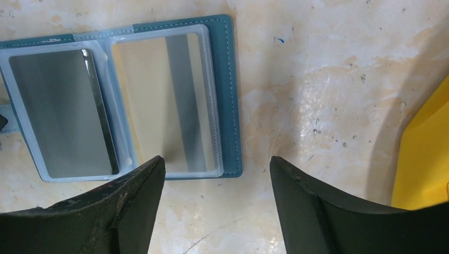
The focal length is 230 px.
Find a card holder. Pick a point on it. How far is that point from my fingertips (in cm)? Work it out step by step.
Where the fingertips would meet: pixel (218, 160), depth ≈ 14.9 cm
Card holder: pixel (150, 108), depth ≈ 14.5 cm
Forward = object depth - fingertip depth = 14.5 - 14.9 = -0.4 cm
Right of the fingertips ≈ -4.3 cm
Down from the fingertips ≈ -3.3 cm
Distance = √(forward² + right² + down²) = √((-0.4)² + (-4.3)² + (-3.3)²) = 5.4 cm
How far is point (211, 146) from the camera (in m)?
0.150
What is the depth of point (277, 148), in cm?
15.3
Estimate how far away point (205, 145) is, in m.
0.150
